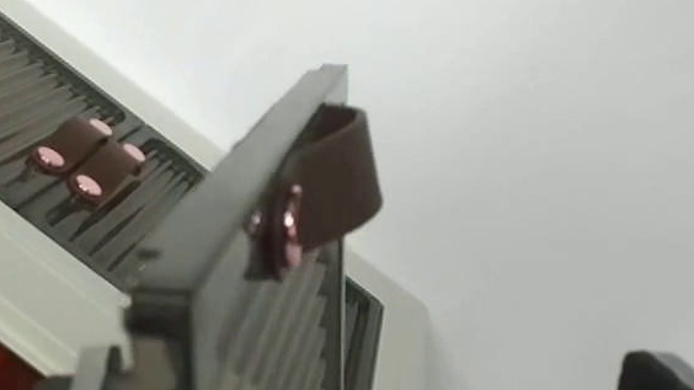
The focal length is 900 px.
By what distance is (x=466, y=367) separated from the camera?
662mm

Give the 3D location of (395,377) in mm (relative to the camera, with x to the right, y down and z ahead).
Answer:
(27, 105, 523)

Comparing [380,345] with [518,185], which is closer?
[380,345]

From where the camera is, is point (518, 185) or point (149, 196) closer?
point (149, 196)

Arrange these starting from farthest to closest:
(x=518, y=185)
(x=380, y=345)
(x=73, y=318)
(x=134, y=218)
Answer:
(x=518, y=185)
(x=380, y=345)
(x=134, y=218)
(x=73, y=318)

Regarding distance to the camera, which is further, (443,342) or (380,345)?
(443,342)

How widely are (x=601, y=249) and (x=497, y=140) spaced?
0.099 metres

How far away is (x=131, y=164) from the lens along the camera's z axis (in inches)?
19.61

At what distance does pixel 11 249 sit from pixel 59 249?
2.8cm

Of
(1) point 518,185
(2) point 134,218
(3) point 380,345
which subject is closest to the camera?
(2) point 134,218

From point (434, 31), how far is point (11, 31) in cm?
27.1

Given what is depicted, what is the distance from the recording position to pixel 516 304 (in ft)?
2.116

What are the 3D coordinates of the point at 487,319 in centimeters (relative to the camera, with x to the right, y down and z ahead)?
(9.7, 8.8, 65.0)

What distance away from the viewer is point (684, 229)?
61.8cm

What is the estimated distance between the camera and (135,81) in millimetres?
629

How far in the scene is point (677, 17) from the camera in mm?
582

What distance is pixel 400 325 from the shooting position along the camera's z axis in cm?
59.2

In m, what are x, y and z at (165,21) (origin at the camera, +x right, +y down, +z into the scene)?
(-0.124, -0.118, 0.617)

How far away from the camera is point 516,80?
0.602 meters

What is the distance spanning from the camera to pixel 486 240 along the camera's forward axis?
2.082 feet

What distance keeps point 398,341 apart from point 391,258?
0.298 feet

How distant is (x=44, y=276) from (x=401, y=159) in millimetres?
313

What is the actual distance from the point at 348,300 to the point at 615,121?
0.199m
